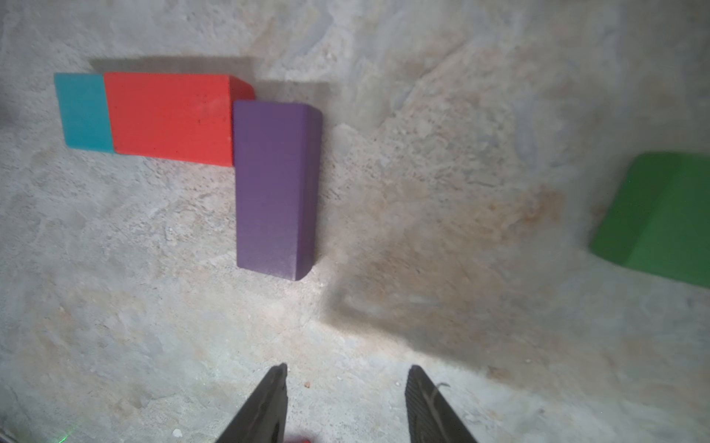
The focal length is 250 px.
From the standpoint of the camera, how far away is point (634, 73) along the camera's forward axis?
2.81 inches

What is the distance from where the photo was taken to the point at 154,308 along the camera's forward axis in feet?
0.497

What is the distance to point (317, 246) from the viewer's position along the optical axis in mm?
112

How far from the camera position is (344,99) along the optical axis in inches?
3.76

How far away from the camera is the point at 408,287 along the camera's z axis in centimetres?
10.4

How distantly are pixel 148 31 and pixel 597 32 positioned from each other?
0.557 feet

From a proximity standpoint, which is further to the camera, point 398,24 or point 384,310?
point 384,310

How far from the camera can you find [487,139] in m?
0.085

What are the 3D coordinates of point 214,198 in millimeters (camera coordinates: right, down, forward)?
(-64, -15, 121)

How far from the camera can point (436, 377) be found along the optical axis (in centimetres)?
10.9

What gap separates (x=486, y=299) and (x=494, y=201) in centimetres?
3.6

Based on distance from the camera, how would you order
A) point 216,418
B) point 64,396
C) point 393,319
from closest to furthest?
point 393,319 → point 216,418 → point 64,396

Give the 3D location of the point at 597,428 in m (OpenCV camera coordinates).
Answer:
(0.097, 0.070, 0.095)

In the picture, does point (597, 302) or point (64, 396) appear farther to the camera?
point (64, 396)

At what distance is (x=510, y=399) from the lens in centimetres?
10.2

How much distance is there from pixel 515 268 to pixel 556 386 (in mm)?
48

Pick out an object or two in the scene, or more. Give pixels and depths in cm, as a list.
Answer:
- counter [422,345]: 10.8 cm
- purple block [274,187]: 9.3 cm
- red block [169,119]: 9.9 cm

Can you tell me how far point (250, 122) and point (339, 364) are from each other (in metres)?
0.108
